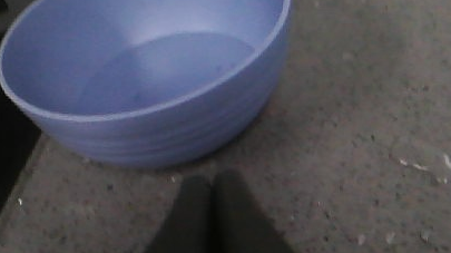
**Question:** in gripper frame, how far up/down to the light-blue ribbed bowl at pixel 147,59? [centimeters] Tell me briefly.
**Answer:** Move 4.3 centimeters down.

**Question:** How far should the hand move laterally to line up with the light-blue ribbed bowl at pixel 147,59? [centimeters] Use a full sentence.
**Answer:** With respect to the gripper tips, the lateral displacement of the light-blue ribbed bowl at pixel 147,59 is 3.9 centimeters to the left.

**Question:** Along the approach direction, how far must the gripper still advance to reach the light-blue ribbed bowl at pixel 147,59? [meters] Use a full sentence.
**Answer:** The approach-axis offset between the TCP and the light-blue ribbed bowl at pixel 147,59 is 0.217 meters.

